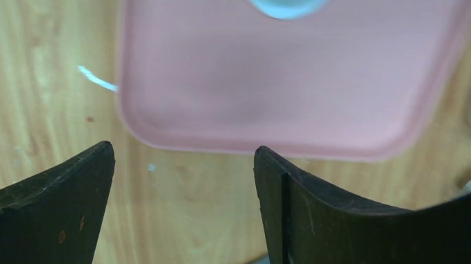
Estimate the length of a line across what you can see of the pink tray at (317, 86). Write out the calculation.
Real size ≈ 23.7 cm
Edge pixels: (121, 55), (458, 55)
Apparent size = 458 - 121 = 337 px
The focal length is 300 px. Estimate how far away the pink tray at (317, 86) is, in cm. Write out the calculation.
Depth = focal length × real size / apparent size = 300 × 23.7 / 337 = 21.1 cm
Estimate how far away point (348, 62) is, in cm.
20.5
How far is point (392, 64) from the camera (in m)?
0.209
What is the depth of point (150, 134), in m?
0.209
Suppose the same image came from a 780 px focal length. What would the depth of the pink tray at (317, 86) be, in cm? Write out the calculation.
Depth = focal length × real size / apparent size = 780 × 23.7 / 337 = 54.9 cm
